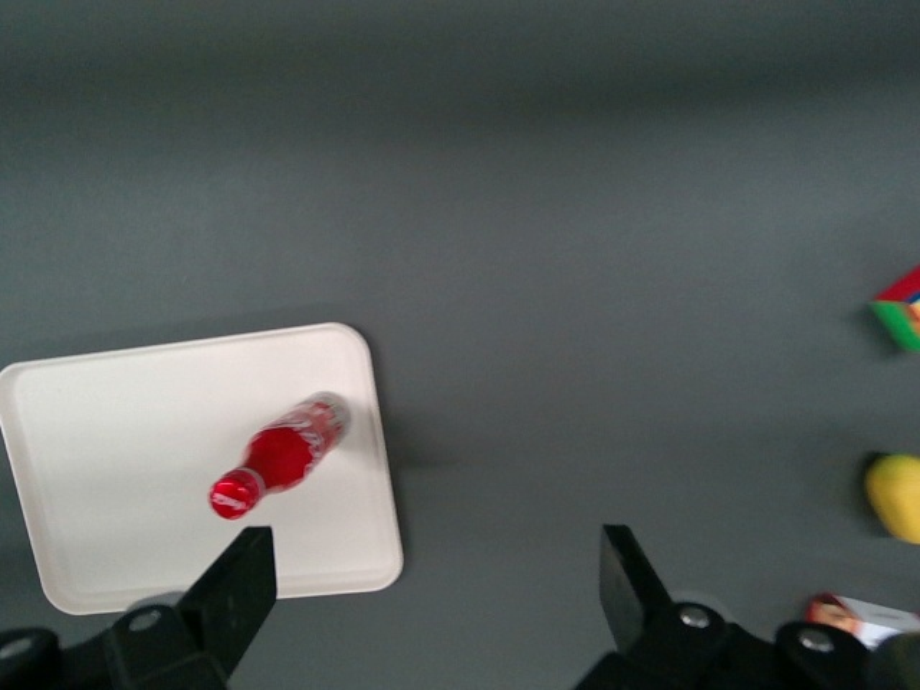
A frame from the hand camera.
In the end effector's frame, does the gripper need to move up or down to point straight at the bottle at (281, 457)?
down
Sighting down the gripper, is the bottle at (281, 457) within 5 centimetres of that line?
No.
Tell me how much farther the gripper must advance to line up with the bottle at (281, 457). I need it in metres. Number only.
0.210
